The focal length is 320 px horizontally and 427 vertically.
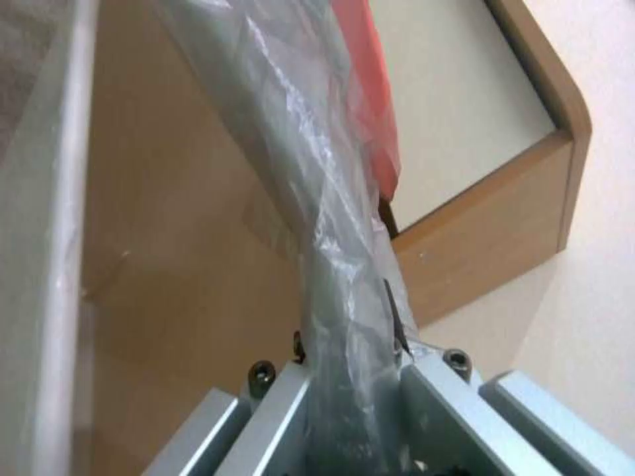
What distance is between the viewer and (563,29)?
566 mm

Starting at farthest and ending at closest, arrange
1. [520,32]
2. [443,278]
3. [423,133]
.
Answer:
[443,278] > [423,133] > [520,32]

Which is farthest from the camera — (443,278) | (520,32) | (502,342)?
(502,342)

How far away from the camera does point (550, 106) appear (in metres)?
0.26

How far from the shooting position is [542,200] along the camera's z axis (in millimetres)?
336

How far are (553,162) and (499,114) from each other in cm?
5.7

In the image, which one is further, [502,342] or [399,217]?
[502,342]

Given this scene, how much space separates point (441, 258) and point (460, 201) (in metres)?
0.09

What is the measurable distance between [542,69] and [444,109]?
81 mm

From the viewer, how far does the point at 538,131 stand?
0.871 feet

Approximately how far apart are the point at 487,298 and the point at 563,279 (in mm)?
112

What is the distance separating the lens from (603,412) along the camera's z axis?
17.66 inches

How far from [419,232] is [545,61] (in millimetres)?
145

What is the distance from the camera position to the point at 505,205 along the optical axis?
319 millimetres

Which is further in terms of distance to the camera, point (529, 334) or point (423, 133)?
point (529, 334)

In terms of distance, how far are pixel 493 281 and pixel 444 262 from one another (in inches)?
7.15

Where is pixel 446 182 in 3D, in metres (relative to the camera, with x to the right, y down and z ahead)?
(0.121, -0.041, 0.303)

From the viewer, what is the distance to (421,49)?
0.34m

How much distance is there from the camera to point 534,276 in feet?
1.72

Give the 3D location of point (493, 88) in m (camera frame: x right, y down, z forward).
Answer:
(0.159, -0.103, 0.290)

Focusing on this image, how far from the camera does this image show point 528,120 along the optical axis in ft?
0.89

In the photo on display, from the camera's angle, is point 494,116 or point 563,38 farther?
point 563,38

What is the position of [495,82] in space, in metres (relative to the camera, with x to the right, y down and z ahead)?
(0.161, -0.108, 0.291)
